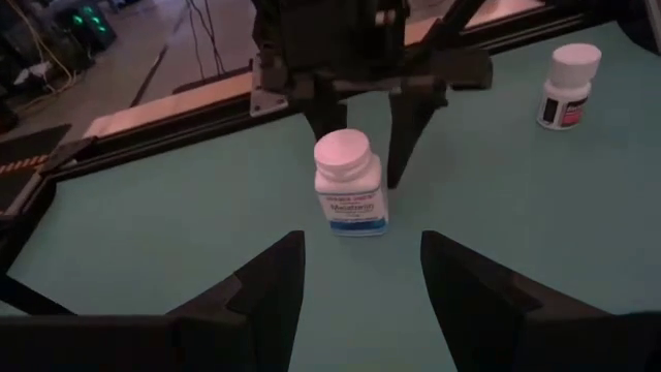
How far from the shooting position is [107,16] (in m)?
3.773

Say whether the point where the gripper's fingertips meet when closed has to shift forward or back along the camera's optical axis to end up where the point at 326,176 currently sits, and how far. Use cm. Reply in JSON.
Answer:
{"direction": "forward", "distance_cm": 11.5}

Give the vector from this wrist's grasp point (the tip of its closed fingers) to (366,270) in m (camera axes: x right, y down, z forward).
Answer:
(0.016, 0.045, 0.154)

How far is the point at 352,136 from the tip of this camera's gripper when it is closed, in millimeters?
128

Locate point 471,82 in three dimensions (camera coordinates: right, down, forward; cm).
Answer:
(8.7, -6.7, 20.9)

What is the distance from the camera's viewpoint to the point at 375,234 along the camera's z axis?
0.916ft

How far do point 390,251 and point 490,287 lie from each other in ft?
0.671

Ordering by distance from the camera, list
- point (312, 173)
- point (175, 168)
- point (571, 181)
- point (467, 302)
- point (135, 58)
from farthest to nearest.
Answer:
point (135, 58), point (175, 168), point (312, 173), point (571, 181), point (467, 302)

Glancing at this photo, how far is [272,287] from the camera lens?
0.070 meters

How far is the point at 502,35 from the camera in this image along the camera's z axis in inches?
16.74

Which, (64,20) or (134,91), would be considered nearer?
(134,91)

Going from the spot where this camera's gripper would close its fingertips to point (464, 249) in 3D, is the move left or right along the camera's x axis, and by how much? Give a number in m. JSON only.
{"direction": "right", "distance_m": 0.025}

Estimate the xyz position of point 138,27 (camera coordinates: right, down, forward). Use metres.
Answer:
(-2.024, -1.685, 3.446)

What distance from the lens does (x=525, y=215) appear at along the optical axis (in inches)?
10.24

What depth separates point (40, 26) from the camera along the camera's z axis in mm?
2792

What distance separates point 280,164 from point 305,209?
0.077m

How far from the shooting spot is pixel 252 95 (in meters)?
0.464

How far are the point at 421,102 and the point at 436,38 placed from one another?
0.210 m

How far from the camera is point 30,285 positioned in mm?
346

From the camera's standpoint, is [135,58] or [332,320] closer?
[332,320]

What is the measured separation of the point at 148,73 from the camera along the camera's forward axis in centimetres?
253.3

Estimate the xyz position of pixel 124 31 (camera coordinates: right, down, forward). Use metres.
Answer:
(-2.193, -1.655, 3.473)

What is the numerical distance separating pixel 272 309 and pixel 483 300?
4.4 centimetres

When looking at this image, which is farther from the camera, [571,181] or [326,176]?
[571,181]

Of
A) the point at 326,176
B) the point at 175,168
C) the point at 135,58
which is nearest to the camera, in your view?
the point at 326,176

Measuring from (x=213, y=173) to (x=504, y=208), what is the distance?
0.311 meters

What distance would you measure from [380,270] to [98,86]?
315.5cm
